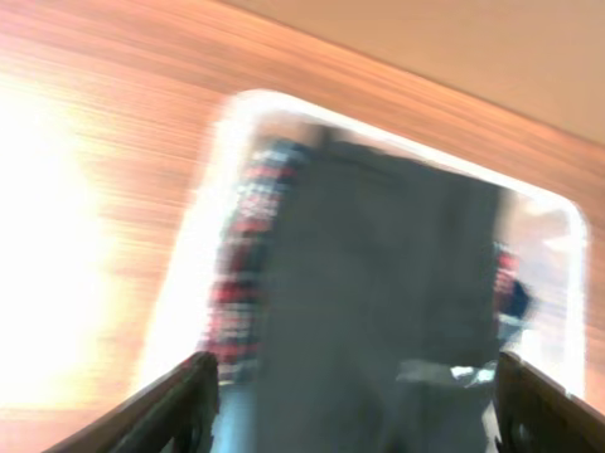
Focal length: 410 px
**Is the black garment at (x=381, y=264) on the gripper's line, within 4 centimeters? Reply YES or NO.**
NO

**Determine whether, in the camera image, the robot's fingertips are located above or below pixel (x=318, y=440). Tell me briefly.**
In the camera image, the robot's fingertips are above pixel (x=318, y=440).

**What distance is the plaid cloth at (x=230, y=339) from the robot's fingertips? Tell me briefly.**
Close to 17.8 centimeters.

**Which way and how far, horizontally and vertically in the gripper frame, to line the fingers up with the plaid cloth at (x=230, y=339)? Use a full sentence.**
It's 7.9 centimeters to the left and 10.0 centimeters down in the gripper's frame.

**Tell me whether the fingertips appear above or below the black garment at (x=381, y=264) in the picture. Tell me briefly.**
The fingertips appear below the black garment at (x=381, y=264) in the picture.

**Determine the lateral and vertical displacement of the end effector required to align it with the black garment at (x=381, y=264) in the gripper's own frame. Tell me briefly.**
It's 1.5 centimeters to the right and 6.7 centimeters down.

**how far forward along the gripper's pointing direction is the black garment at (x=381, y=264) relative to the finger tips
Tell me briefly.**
Something like 15.8 centimeters.

